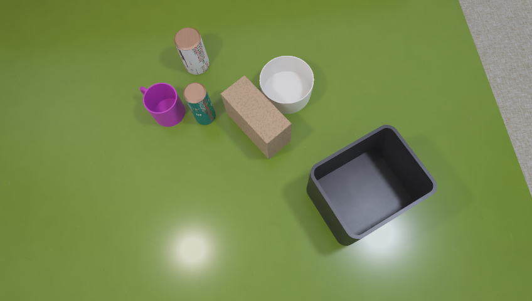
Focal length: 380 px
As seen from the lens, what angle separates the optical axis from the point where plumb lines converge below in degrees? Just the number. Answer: 19
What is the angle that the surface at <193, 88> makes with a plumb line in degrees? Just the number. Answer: 90
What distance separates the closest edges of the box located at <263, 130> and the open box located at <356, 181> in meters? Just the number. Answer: 0.11
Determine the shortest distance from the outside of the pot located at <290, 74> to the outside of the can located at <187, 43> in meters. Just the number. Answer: 0.16
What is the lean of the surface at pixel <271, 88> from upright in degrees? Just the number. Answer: 90
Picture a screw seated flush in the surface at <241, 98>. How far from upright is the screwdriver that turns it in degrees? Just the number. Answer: 0
